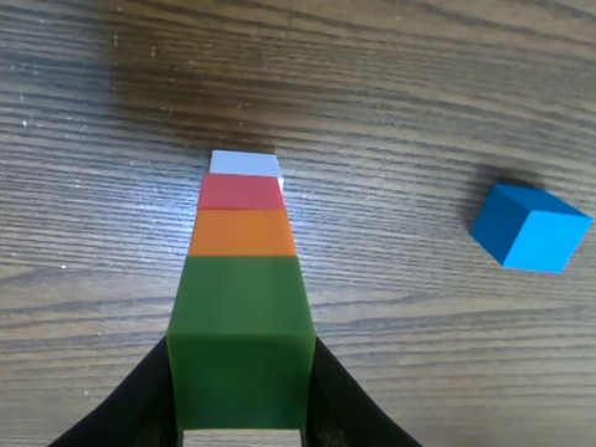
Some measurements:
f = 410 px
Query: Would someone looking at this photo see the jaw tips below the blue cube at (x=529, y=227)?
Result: Yes.
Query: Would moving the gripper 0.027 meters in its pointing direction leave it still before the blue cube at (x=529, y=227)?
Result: Yes.
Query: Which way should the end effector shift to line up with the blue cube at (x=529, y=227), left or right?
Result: right
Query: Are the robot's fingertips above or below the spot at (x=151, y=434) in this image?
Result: Above.
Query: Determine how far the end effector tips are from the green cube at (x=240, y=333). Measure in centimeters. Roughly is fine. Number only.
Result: 3
